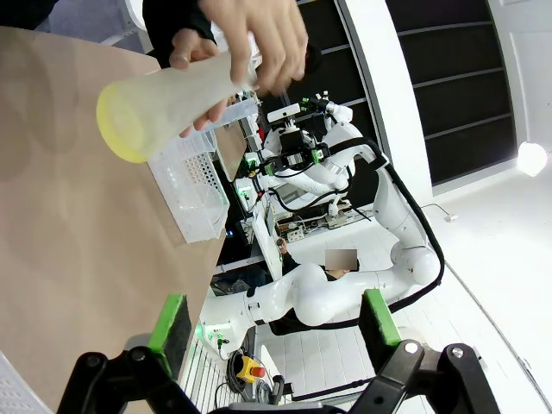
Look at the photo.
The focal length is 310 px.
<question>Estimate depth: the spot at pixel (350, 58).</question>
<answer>Approximately 415.7 cm.</answer>
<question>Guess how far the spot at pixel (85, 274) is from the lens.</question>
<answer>I'd estimate 33.4 cm.</answer>
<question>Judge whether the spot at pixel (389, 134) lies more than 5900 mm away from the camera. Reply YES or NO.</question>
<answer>NO</answer>
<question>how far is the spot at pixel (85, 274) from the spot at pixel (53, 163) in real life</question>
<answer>Roughly 14.8 cm in a straight line.</answer>
